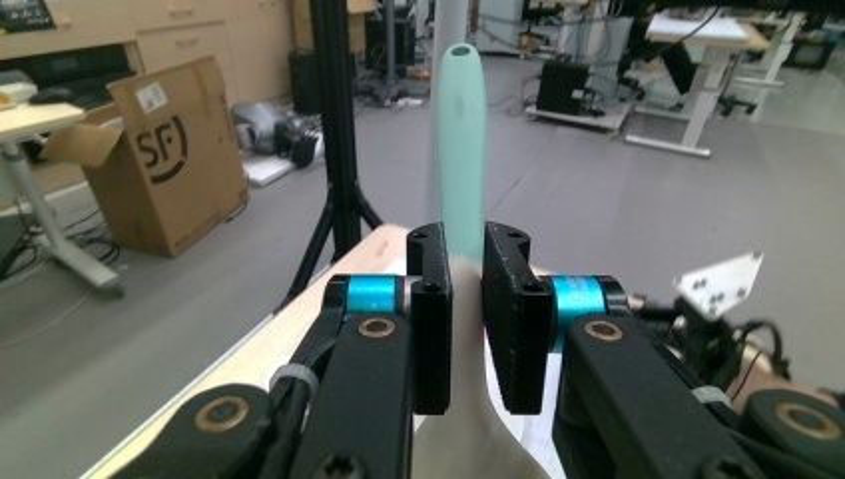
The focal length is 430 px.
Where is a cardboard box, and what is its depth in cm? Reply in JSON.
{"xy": [164, 150], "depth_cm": 155.9}
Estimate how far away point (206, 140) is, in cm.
174.6
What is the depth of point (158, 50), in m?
2.331
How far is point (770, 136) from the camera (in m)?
3.177
